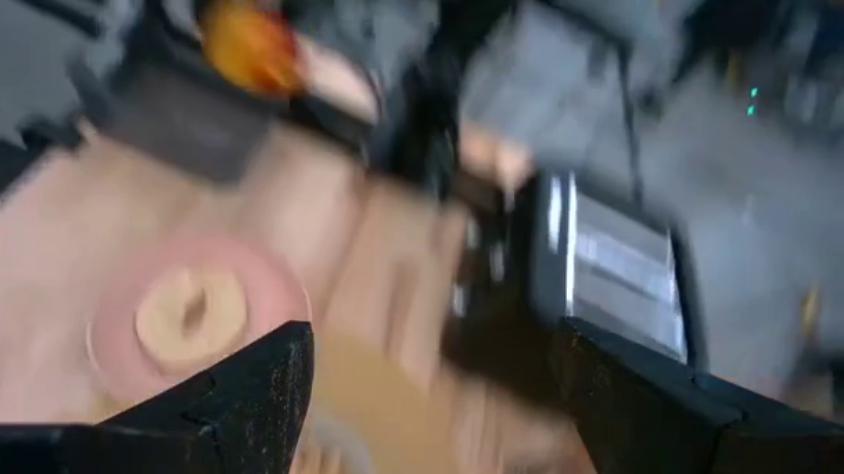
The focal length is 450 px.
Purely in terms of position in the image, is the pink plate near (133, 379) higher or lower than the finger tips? Lower
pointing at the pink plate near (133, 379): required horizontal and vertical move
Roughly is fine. Left by 244 mm; down by 189 mm
